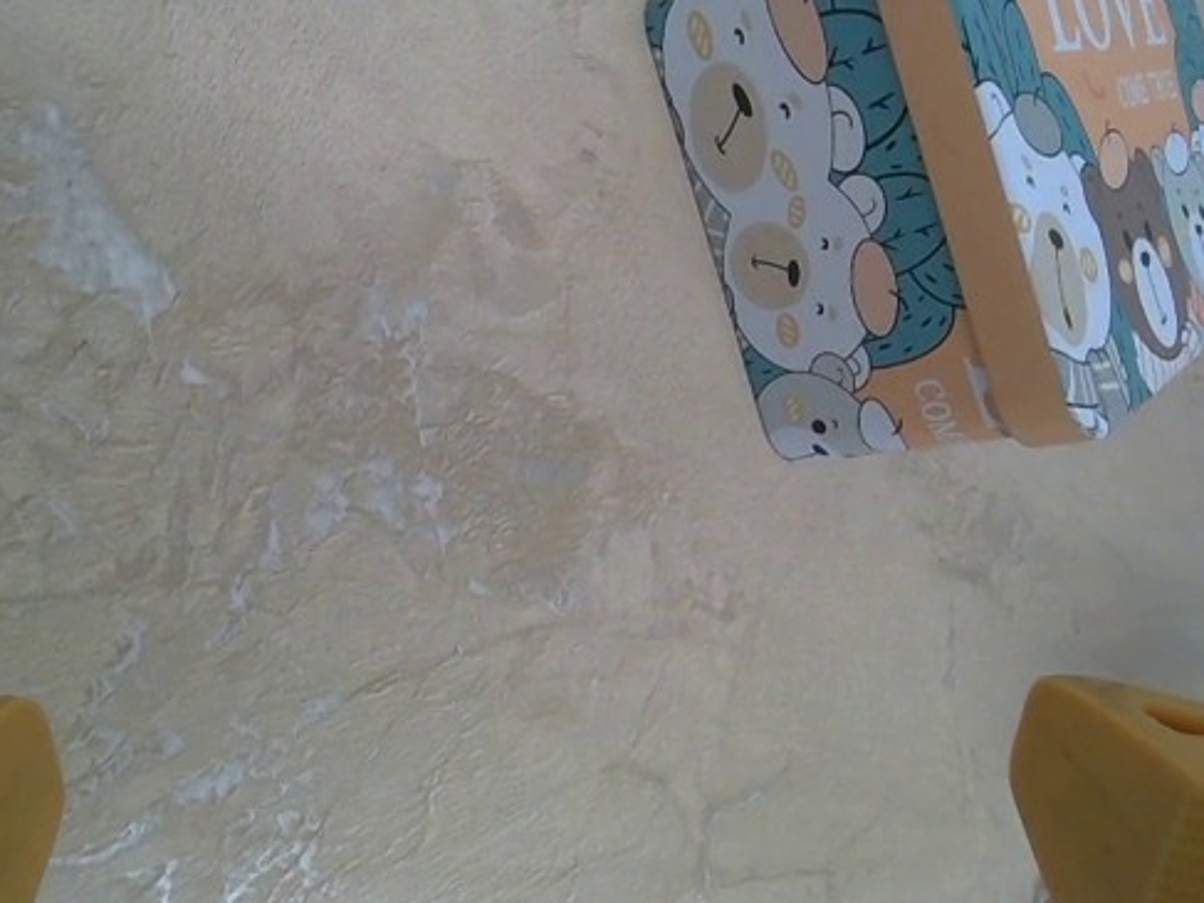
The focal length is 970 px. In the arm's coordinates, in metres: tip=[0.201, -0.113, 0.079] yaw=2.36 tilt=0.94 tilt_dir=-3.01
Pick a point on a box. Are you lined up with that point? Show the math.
Box: at (948, 97)
Going straight down, the gripper lands at: (231, 697)
Error right in the image: about 0.106 m
Error up in the image: about 0.110 m
Image right, in the arm's axes = (cos(yaw), sin(yaw)) = (cos(2.36), sin(2.36)) = (-0.710, 0.704)
Image up, in the arm's axes = (-sin(yaw), cos(yaw)) = (-0.704, -0.710)
Move = error right * image right + error up * image up = 0.106 * (-0.710, 0.704) + 0.110 * (-0.704, -0.710) = (-0.153, -0.003) m
Goal = tip + move = (0.201, -0.113) + (-0.153, -0.003) = (0.048, -0.116) m
Length of the move = sqrt((-0.153)^2 + (-0.003)^2) = 0.153 m
Lined up (within 0.02 m)? 0.153 >= 0.02, so no
